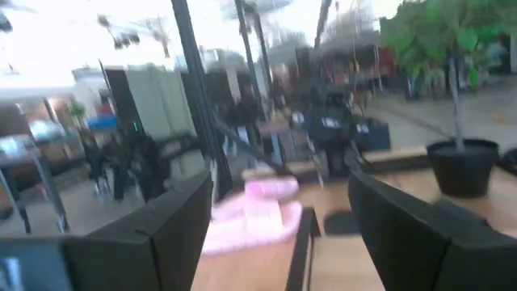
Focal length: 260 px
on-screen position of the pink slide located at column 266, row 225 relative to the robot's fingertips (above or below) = below
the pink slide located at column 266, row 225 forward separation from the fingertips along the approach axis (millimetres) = 338
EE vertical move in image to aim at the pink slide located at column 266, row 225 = down
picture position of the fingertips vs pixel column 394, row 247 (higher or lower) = higher
